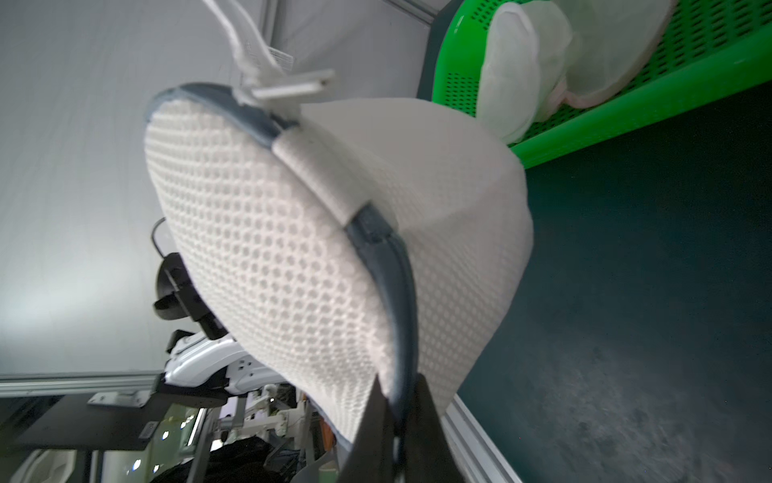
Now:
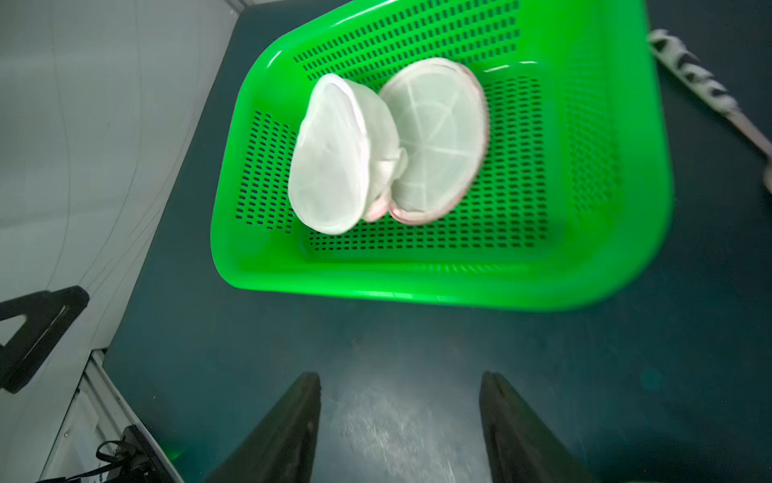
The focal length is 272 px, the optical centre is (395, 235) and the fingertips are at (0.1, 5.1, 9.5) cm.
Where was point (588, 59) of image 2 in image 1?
out of view
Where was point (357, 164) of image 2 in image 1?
[529, 67]
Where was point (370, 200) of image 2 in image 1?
[544, 93]
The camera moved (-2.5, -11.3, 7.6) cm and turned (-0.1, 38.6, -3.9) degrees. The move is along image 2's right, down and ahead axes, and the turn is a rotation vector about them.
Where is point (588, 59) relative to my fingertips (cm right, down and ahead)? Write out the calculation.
In image 1: out of view, so can't triangulate
Estimated depth ≈ 20.3 cm
Right of the camera ≈ 14.4 cm
Down from the camera ≈ -12.3 cm
Offset = (right, down, depth) - fingertips = (14.4, -12.3, 20.3) - (0.1, 5.1, 9.5) = (14.3, -17.4, 10.8) cm
Between the fingers? no
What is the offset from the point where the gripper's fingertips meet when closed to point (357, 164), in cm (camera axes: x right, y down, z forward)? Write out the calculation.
In image 1: (529, 67)
Lens distortion: small, but non-square pixels can throw off triangulation
Estimated depth ≈ 26.9 cm
Right of the camera ≈ -3.8 cm
Down from the camera ≈ -6.5 cm
Offset = (right, down, depth) - fingertips = (-3.8, -6.5, 26.9) - (0.1, 5.1, 9.5) = (-3.9, -11.6, 17.4) cm
Between the fingers? no
